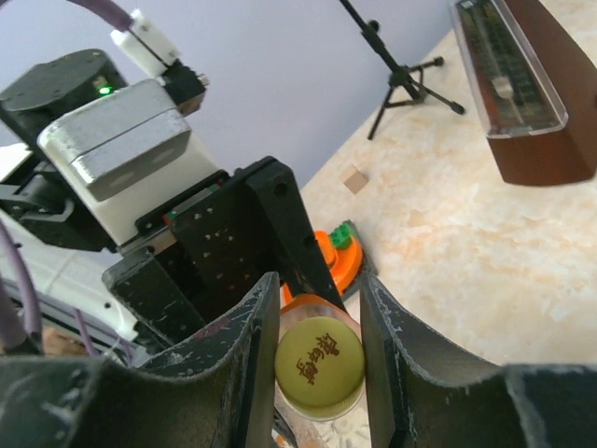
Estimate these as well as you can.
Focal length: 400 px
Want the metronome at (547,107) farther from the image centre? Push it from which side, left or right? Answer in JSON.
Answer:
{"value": "left"}
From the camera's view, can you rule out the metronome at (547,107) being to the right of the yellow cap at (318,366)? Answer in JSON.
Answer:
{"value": "no"}
